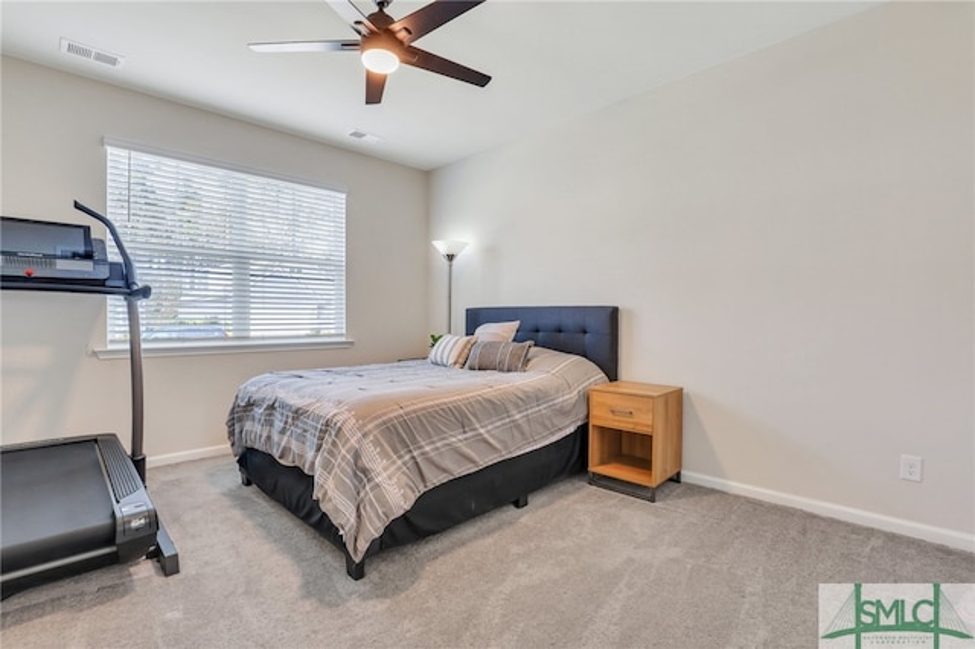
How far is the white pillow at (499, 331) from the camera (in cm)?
371.5
